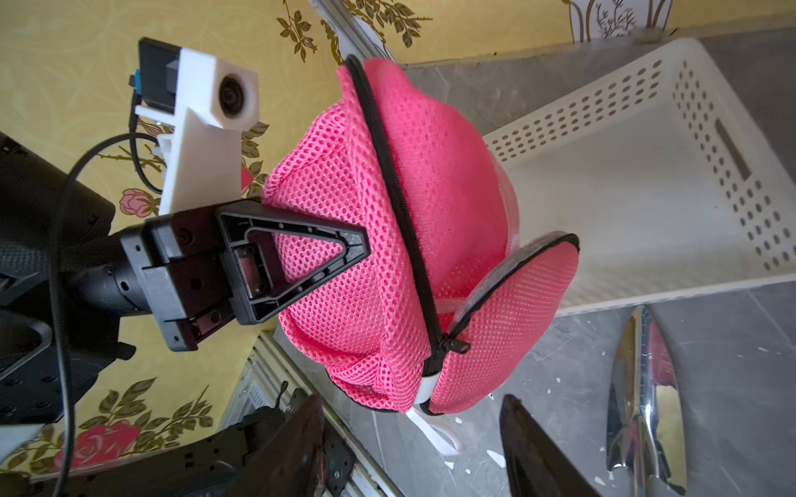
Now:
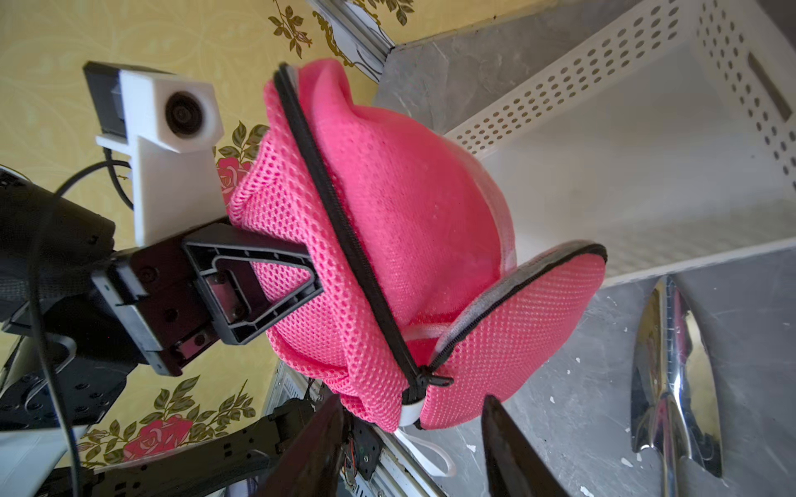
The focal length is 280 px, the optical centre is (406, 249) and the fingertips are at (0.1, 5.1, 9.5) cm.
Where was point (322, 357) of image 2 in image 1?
[334, 342]
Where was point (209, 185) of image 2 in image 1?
[234, 167]
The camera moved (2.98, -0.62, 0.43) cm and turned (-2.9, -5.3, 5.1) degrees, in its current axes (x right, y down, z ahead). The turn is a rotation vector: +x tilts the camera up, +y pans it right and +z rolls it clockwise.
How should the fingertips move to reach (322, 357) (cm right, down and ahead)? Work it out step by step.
In image 1: (334, 342)
Lens distortion: small
Corrected for the turn = (334, 342) rotated by (2.9, 5.3, -5.1) degrees = (369, 330)
Parallax in x = 369 - 322 = 47 px
Pixels from centre = 369 - 406 = -37 px
Depth = (focal length * move right - pixels from centre * move ahead) / parallax = (280 * 2.98 - (-37) * 0.43) / 47 = (834.4 - (-15.91)) / 47 = 850.31 / 47 = 18.1 cm
Right of the camera: about -5.5 cm
Down from the camera: about 6.5 cm
From the fingertips = (right, down, depth) - fingertips = (-5.5, 6.5, 18.1) - (0.1, 5.1, 9.5) = (-5.6, 1.4, 8.6) cm
Between the fingers? no
